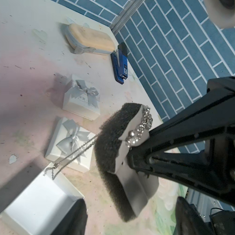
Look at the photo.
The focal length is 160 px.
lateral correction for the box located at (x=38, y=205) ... left
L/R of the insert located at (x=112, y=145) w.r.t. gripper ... left
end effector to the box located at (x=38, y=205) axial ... 7.6 cm
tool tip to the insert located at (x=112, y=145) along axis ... 0.9 cm
